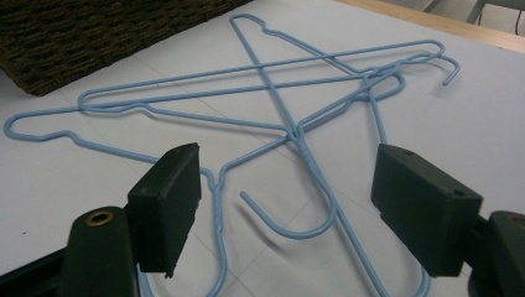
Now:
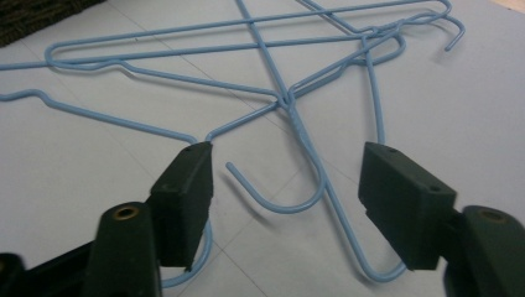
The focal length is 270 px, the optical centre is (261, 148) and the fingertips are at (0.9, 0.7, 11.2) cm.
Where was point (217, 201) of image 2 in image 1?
[231, 229]
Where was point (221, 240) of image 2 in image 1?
[235, 269]
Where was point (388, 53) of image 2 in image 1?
[389, 90]
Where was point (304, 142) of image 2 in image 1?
[314, 172]
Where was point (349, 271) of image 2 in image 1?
out of view
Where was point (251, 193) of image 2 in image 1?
[265, 220]
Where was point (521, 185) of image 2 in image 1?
out of view
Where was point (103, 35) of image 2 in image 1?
[128, 82]
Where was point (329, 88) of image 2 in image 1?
[336, 122]
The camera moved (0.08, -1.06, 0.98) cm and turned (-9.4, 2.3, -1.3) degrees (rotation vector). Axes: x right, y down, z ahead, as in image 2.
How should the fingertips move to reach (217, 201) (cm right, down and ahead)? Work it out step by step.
In image 1: (231, 229)
Lens distortion: small
Corrected for the turn = (231, 229) rotated by (9.4, -2.3, 1.3) degrees = (220, 182)
Shift in y = 182 − 201 = -19 px
Pixels from centre = 182 − 148 = 34 px
Depth = (focal length × move down − pixels from centre × move ahead) ÷ shift = (270 × (-1.06) − 34 × 0.98) ÷ (-19) = (-286.2 − 33.32) ÷ (-19) = -319.52 ÷ (-19) = 16.8 cm
Right of the camera = (x − centre x) × depth ÷ focal length = (217 − 261) × 16.8 ÷ 270 = -2.7 cm
Down from the camera = (y − centre y) × depth ÷ focal length = (201 − 148) × 16.8 ÷ 270 = 3.3 cm
From the fingertips = (right, down, depth) − fingertips = (-2.7, 3.3, 16.8) − (0.9, 0.7, 11.2) = (-3.6, 2.6, 5.6) cm
Between the fingers? no
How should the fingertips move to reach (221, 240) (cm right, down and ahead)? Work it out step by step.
In image 1: (235, 269)
Lens distortion: small
Corrected for the turn = (235, 269) rotated by (9.4, -2.3, 1.3) degrees = (224, 219)
Shift in y = 219 − 240 = -21 px
Pixels from centre = 219 − 148 = 71 px
Depth = (focal length × move down − pixels from centre × move ahead) ÷ shift = (270 × (-1.06) − 71 × 0.98) ÷ (-21) = (-286.2 − 69.58) ÷ (-21) = -355.78 ÷ (-21) = 16.9 cm
Right of the camera = (x − centre x) × depth ÷ focal length = (221 − 261) × 16.9 ÷ 270 = -2.5 cm
Down from the camera = (y − centre y) × depth ÷ focal length = (240 − 148) × 16.9 ÷ 270 = 5.8 cm
From the fingertips = (right, down, depth) − fingertips = (-2.5, 5.8, 16.9) − (0.9, 0.7, 11.2) = (-3.4, 5.1, 5.7) cm
Between the fingers? no
